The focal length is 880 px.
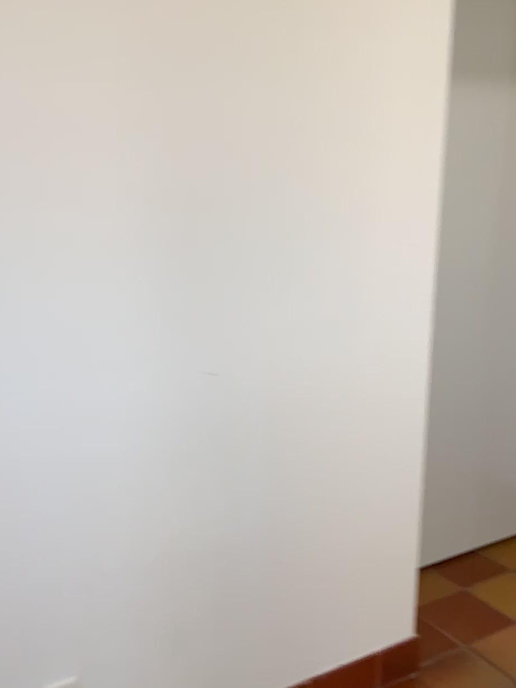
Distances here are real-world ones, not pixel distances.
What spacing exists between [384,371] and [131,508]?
771 millimetres

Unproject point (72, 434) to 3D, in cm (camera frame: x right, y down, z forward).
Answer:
(-40, 19, 189)

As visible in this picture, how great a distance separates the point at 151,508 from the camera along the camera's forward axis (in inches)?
80.6

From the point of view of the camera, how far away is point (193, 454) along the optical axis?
207 cm

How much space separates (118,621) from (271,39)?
1372 millimetres

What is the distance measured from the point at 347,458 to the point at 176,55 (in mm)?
1119

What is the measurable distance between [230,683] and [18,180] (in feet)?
4.58

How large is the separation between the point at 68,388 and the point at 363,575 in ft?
3.56

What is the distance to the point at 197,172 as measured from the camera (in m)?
1.91

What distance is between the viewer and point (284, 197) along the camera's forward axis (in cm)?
205

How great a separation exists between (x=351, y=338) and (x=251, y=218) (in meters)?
0.45

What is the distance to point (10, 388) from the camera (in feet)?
5.88

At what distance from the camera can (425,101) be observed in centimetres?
221

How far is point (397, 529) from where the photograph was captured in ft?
8.24

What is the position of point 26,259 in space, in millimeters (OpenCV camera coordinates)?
(-460, -168, 1752)

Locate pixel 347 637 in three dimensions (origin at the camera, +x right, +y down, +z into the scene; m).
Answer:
(0.25, 0.83, 2.51)

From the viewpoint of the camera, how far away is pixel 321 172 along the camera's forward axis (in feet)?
6.86

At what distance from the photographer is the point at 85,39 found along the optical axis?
172 centimetres
